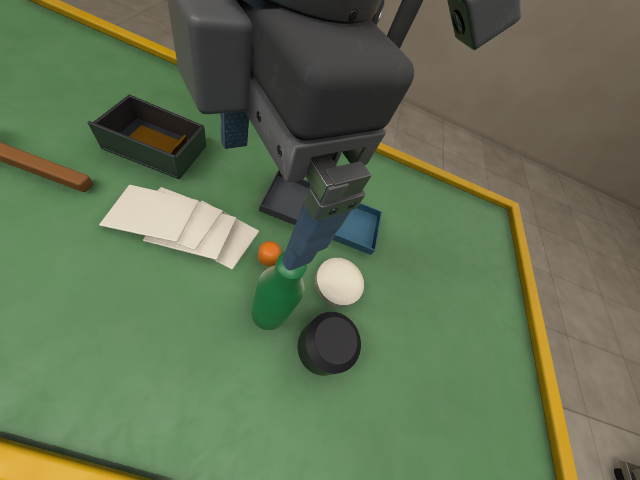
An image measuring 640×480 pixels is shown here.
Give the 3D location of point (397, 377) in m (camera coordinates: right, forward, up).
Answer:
(0.121, 0.415, -0.216)

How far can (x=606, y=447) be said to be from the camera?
4.571ft

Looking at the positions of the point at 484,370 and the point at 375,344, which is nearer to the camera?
the point at 375,344

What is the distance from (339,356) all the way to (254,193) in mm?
328

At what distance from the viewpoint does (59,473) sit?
0.851 ft

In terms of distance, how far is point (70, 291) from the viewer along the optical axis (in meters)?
0.349

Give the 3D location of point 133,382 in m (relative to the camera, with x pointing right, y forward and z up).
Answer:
(-0.227, 0.322, -0.174)

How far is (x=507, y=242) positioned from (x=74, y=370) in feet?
2.739

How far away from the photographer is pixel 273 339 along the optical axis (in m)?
0.391

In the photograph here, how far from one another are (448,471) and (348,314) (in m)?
0.250

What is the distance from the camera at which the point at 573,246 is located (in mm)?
2191

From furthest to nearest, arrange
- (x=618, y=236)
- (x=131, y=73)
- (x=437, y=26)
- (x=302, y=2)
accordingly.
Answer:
(x=618, y=236), (x=437, y=26), (x=131, y=73), (x=302, y=2)

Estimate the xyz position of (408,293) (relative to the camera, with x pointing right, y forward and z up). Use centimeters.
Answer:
(16.6, 49.6, -10.0)

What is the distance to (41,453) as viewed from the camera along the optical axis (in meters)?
0.264

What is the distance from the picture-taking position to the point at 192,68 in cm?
9.7

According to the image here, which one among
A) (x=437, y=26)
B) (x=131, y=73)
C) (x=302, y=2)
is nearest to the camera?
(x=302, y=2)

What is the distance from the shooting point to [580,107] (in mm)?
2251

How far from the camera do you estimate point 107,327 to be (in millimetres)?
342

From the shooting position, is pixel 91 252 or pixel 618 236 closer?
pixel 91 252

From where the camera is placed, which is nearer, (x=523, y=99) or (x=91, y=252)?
(x=91, y=252)

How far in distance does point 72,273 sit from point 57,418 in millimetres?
173

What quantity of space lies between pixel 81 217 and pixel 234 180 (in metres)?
0.238

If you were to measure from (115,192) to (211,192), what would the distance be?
145mm
